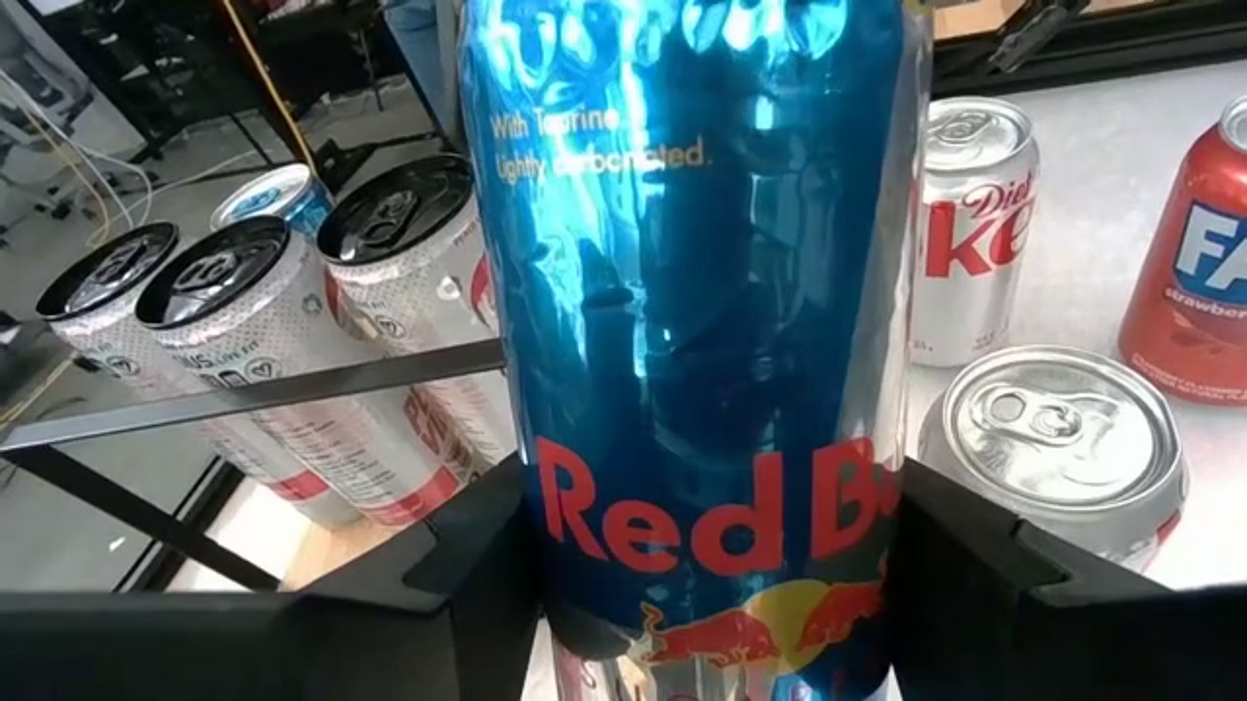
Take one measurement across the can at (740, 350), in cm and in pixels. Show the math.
Real span: about 4.5 cm
Edges: (505, 350), (906, 350)
Apparent span = 906 - 505 = 401 px
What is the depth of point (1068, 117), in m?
0.44
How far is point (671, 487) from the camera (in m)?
0.07
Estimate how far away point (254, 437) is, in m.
0.27
